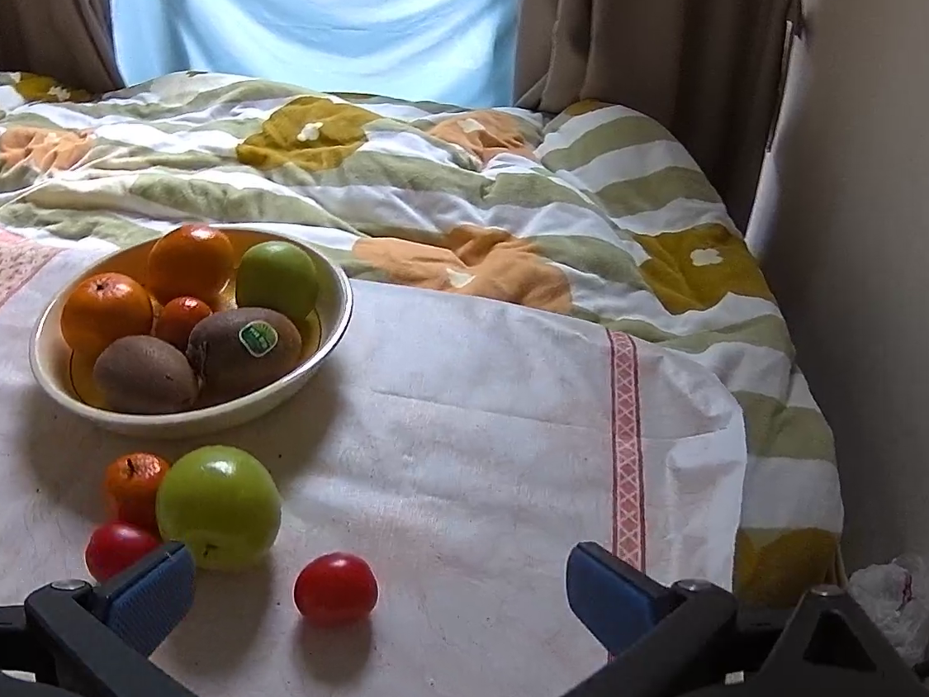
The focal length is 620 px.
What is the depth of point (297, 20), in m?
1.383
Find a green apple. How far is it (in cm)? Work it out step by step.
Location: (218, 500)
Edge pixels: (218, 446), (218, 569)
Span in the image = 569 - 446 = 123 px
True span ≈ 5.2 cm
Distance from the camera = focal length · true span / span in the image = 620 · 5.2 / 123 = 26.2 cm
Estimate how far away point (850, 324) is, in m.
0.767
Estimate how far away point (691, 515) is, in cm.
27.7
